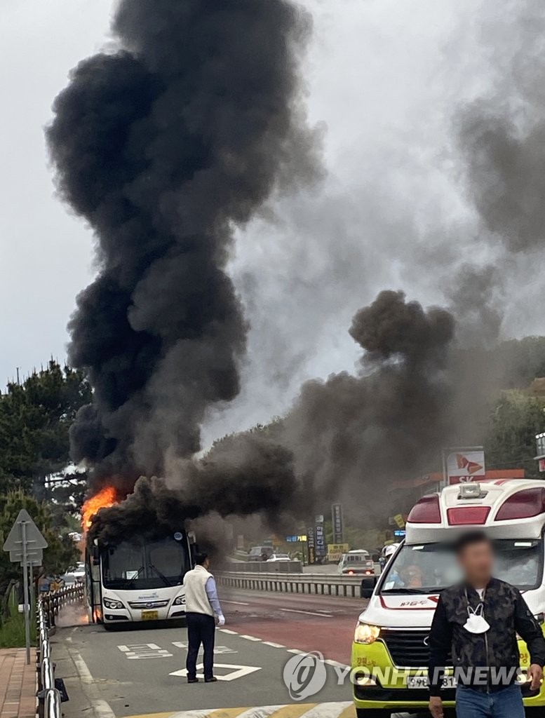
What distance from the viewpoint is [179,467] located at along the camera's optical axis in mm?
35000

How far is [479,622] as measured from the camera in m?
6.08

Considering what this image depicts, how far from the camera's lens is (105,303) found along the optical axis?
146ft

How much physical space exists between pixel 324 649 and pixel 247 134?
31.5 meters

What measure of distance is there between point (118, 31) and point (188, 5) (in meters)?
3.91

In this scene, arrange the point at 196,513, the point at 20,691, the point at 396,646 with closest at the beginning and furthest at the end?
1. the point at 396,646
2. the point at 20,691
3. the point at 196,513

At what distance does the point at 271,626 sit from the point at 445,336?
63.0 ft

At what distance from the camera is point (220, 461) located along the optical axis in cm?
3638

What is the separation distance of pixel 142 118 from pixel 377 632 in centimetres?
4030

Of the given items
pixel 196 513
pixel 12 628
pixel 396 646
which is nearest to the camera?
pixel 396 646

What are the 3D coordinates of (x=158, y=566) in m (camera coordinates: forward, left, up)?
(26.86, 2.84, -5.16)

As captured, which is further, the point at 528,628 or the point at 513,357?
the point at 513,357

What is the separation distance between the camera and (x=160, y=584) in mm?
26438

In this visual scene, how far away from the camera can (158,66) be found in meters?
47.3

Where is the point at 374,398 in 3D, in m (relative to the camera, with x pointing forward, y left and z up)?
(42.88, -4.03, -1.57)

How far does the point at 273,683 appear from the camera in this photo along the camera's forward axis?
13344 millimetres

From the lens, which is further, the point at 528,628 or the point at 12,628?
the point at 12,628

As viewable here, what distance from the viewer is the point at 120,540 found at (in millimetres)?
27516

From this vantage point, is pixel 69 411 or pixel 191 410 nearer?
pixel 191 410

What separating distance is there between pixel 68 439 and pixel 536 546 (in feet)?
158

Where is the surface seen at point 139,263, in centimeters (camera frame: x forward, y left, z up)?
(4422, 544, 388)

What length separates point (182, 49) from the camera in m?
47.2

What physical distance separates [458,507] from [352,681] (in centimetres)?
203
